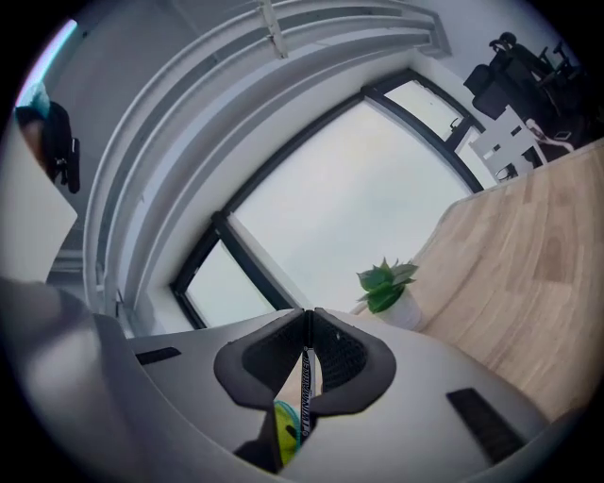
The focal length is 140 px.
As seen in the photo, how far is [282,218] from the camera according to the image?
991mm

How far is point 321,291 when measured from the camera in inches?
36.72

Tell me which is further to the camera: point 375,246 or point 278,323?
point 375,246

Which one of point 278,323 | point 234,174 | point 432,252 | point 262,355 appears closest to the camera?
point 262,355

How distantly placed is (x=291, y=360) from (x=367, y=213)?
95.3 cm

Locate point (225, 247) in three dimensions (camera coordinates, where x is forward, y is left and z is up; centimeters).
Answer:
(100.8, 64.0, -4.9)

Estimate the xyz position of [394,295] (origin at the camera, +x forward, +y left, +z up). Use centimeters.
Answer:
(25.4, -17.6, -11.1)

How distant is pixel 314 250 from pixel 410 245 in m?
0.653

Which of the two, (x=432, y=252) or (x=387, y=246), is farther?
(x=387, y=246)

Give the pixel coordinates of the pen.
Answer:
(302,382)

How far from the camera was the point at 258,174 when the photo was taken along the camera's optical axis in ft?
3.177

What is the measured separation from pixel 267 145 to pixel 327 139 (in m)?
0.459

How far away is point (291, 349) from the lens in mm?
87

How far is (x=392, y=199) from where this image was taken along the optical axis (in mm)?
878

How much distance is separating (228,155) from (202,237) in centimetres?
69.8

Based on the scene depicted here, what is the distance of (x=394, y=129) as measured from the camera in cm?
87.7

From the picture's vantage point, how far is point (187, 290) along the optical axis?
1.091 meters

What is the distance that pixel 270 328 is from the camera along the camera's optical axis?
0.076 m
